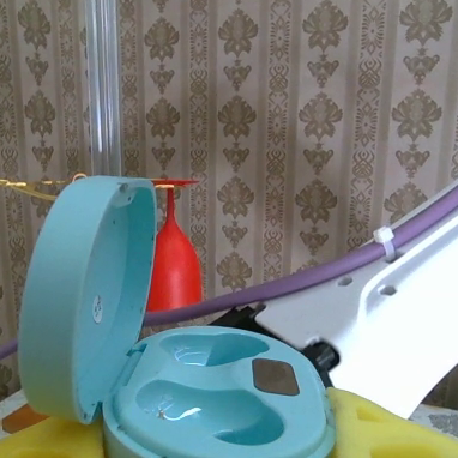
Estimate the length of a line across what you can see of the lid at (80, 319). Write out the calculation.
True span ≈ 3.6 cm
Edge pixels: (64, 416), (106, 177)
Span in the image = √((106 - 64)² + (416 - 177)²) = 243 px
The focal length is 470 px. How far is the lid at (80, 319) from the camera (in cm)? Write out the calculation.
Depth = focal length · true span / span in the image = 470 · 3.6 / 243 = 7.0 cm
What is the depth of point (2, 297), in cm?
71.9
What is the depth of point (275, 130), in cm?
77.5
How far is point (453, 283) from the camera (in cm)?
18.9
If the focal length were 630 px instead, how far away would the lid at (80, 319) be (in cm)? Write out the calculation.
Depth = focal length · true span / span in the image = 630 · 3.6 / 243 = 9.3 cm
